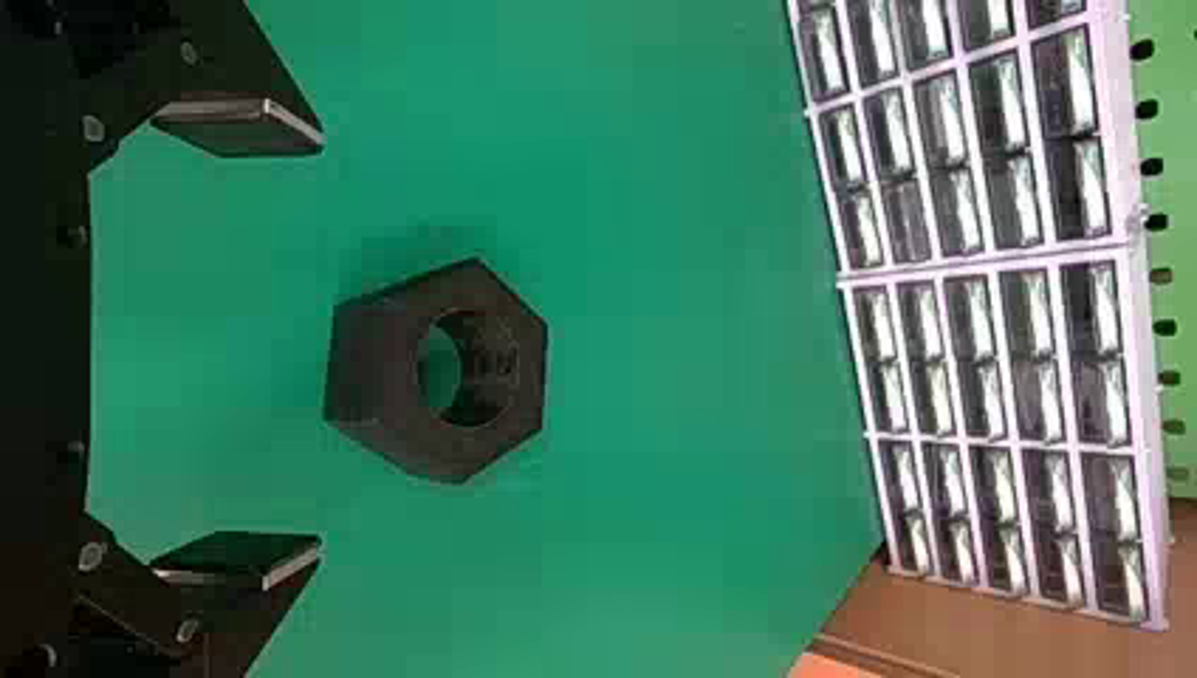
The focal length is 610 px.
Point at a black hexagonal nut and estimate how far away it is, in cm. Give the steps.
Pixel: (441, 444)
Edge pixels: (333, 364), (544, 375)
Span in pixels = √((544 − 333)² + (375 − 364)²) = 211 px
Physical span ≈ 9.2 cm
Distance from the camera = focal length × physical span ÷ span in pixels = 610 × 9.2 ÷ 211 = 26.6 cm
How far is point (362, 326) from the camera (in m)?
0.249
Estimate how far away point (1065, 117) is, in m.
0.453
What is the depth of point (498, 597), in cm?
32.2
